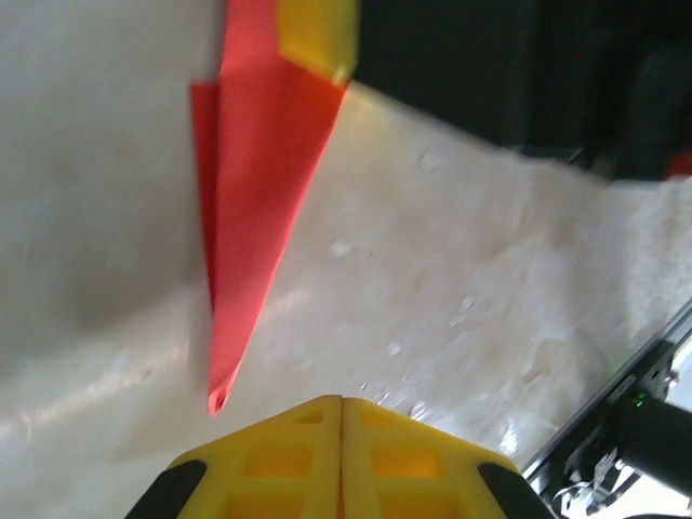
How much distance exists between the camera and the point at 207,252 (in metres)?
0.123

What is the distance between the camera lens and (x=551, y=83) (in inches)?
3.09

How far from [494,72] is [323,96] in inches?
2.64

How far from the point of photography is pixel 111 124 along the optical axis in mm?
102

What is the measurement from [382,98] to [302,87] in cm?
5.0

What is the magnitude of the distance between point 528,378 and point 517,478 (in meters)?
0.219

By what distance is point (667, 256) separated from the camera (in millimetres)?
357

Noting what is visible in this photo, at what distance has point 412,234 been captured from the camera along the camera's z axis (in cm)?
17.1

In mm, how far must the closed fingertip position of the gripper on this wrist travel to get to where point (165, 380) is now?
60

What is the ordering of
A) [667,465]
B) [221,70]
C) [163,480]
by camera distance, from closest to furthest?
[163,480] → [221,70] → [667,465]

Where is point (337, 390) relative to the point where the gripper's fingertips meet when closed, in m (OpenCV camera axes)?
(-0.001, 0.015, 0.072)

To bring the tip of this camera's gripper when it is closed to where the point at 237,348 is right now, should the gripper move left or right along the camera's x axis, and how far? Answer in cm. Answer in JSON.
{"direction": "left", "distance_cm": 3.3}

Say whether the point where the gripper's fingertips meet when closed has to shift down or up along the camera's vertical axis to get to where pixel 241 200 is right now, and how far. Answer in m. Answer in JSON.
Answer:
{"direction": "up", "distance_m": 0.052}

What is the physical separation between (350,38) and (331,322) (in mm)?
98

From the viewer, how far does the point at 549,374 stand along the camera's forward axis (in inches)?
10.72

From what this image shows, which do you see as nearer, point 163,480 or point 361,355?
point 163,480

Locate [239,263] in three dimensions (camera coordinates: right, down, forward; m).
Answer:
(-0.030, 0.000, 0.128)

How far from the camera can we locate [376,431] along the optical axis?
7.3 cm

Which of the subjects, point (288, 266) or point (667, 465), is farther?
point (667, 465)

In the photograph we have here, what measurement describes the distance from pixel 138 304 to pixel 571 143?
0.110 metres

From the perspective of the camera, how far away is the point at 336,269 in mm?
152

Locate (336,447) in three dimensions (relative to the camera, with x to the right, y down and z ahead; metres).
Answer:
(0.000, 0.030, 0.068)

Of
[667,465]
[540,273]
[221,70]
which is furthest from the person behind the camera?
[667,465]

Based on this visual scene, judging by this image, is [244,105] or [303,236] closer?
[244,105]

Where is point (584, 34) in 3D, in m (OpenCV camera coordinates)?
(0.044, -0.041, 0.075)

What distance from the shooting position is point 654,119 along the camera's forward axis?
0.235 ft

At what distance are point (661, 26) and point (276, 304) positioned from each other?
0.115 m
